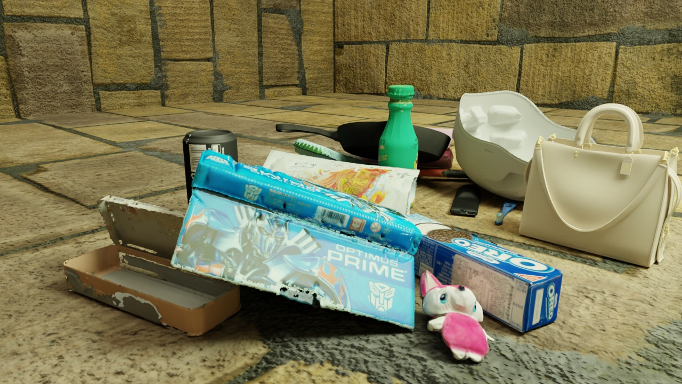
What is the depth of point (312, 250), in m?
0.465
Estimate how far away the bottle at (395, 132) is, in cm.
84.5
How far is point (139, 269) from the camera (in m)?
0.486
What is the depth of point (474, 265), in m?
0.535
